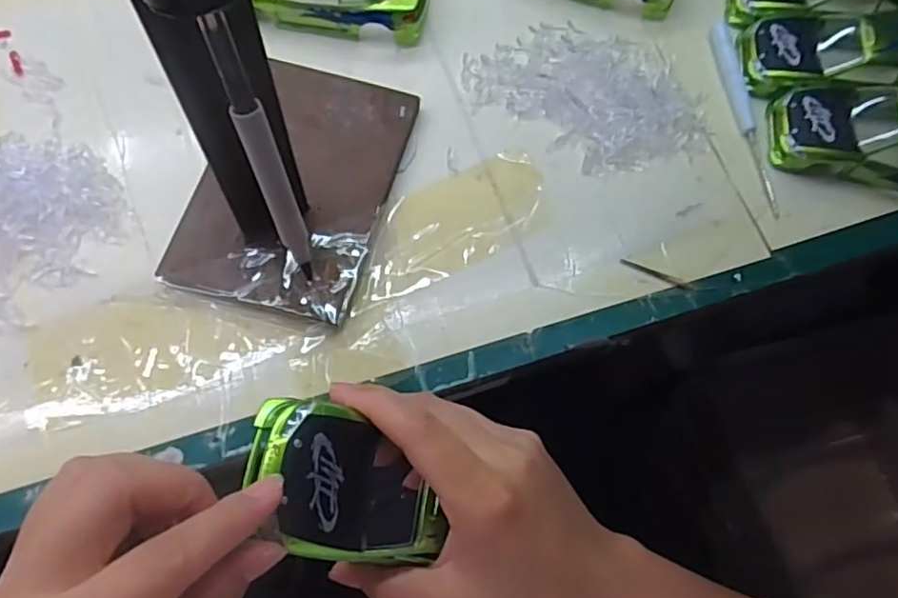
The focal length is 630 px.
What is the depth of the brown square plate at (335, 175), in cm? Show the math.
Edges: (327, 72), (246, 304)
Real span ≈ 13.7 cm
Span in pixels = sqrt((327 - 246)^2 + (304 - 72)^2) = 246 px
Depth = focal length * real span / span in pixels = 630 * 13.7 / 246 = 35.1 cm
